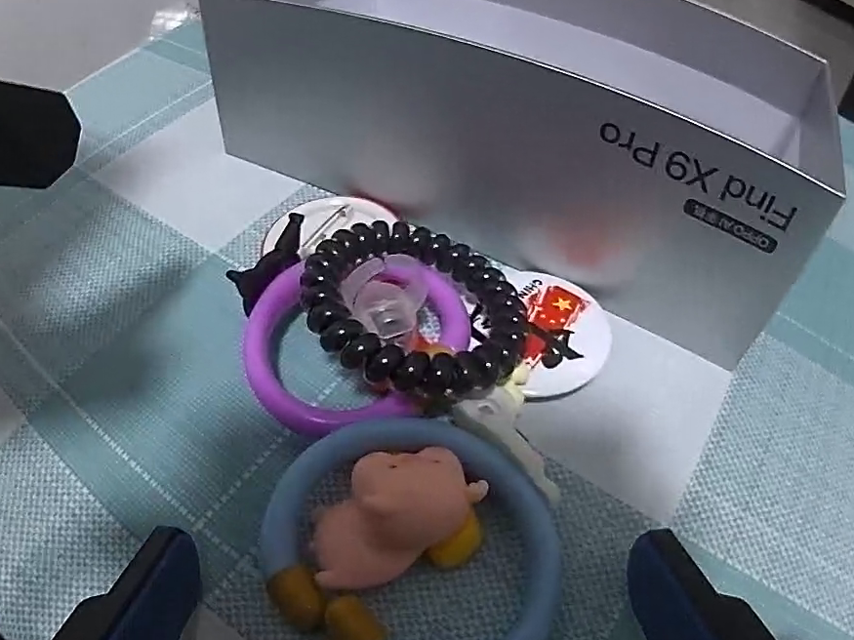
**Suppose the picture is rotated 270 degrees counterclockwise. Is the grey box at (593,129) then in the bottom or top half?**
bottom

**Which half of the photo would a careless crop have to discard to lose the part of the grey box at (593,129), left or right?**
right

